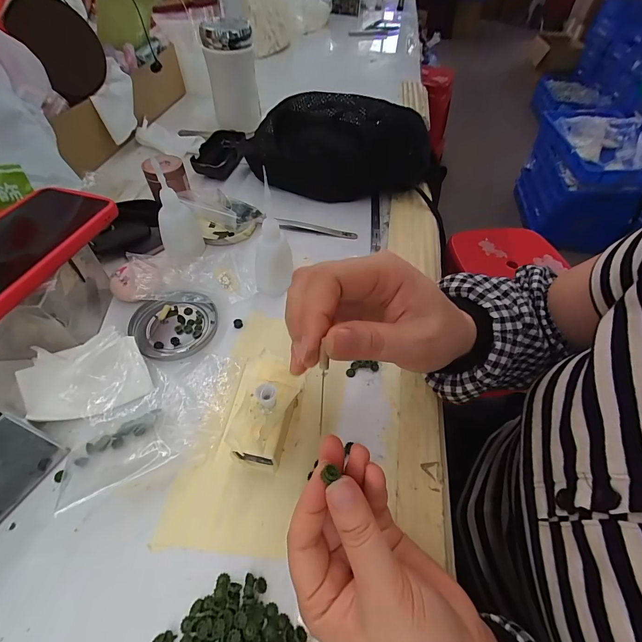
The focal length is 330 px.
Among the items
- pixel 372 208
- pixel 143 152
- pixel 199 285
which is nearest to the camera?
pixel 199 285

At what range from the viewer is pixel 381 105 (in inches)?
15.73

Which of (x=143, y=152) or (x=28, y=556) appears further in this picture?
(x=143, y=152)

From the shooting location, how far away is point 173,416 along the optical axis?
26.2cm

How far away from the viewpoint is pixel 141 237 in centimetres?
38.5

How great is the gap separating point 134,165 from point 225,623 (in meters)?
0.563

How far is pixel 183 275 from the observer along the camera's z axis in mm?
344

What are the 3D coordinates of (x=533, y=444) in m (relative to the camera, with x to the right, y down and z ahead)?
(0.158, 0.092, 0.239)

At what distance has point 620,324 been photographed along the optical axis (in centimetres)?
21.3

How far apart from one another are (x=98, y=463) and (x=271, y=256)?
0.217 metres

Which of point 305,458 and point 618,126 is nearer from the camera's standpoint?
point 305,458

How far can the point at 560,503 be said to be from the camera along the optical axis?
0.660 feet

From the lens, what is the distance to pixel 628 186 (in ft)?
4.550

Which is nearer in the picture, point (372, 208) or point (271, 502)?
point (271, 502)

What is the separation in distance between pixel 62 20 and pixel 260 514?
0.616 meters

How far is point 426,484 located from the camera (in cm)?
23.9

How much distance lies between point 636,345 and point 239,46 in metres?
0.593

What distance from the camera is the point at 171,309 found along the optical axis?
1.095 feet

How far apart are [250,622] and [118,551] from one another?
9.9 centimetres

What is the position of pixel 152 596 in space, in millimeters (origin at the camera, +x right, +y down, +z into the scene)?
(-103, 169, 197)

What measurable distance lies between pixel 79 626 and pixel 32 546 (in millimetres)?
61

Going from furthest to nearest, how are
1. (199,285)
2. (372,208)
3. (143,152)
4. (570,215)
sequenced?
(570,215) → (143,152) → (372,208) → (199,285)

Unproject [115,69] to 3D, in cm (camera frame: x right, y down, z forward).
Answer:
(-29.9, -36.5, 48.4)
